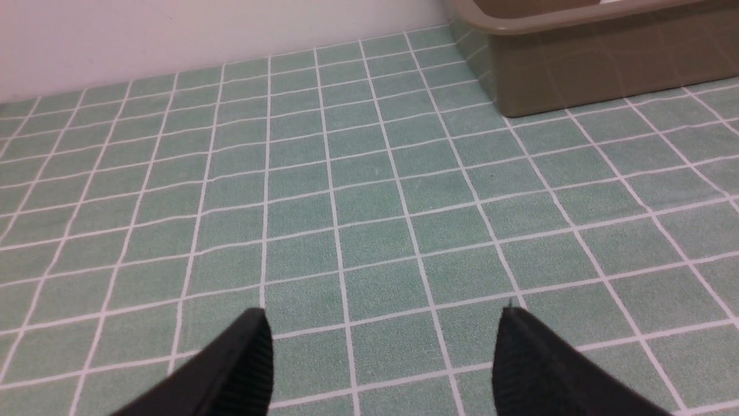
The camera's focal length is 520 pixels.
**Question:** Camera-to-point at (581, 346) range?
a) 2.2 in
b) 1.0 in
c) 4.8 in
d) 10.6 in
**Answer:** d

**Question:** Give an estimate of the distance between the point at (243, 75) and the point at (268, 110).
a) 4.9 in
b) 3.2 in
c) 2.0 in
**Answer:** b

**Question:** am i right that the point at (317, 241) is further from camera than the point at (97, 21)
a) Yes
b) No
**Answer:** b

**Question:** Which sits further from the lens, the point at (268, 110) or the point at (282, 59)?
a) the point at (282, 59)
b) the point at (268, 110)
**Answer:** a

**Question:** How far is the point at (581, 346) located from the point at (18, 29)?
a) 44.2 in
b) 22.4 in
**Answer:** b

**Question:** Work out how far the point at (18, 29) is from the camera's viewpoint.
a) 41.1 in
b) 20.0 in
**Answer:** b

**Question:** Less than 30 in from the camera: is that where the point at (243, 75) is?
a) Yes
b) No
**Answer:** a

